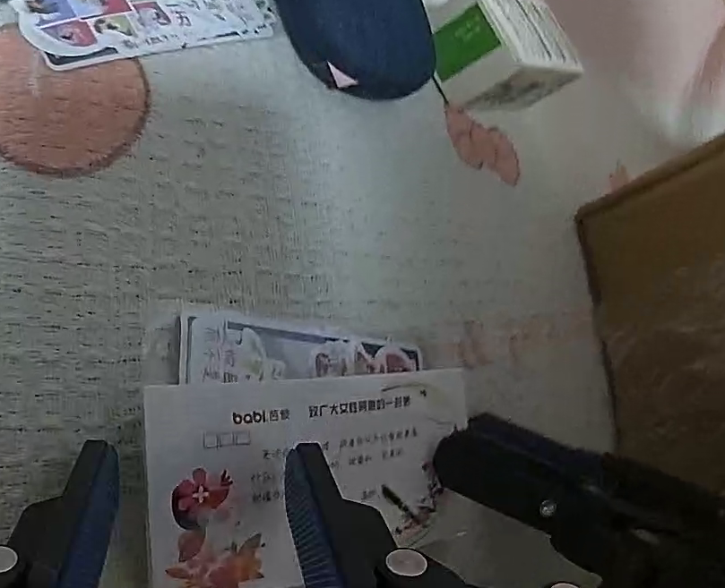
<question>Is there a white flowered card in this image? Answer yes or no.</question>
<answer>Yes</answer>
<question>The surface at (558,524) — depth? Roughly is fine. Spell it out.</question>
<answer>Fifteen centimetres</answer>
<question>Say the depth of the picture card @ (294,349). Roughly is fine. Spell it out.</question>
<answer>Sixteen centimetres</answer>
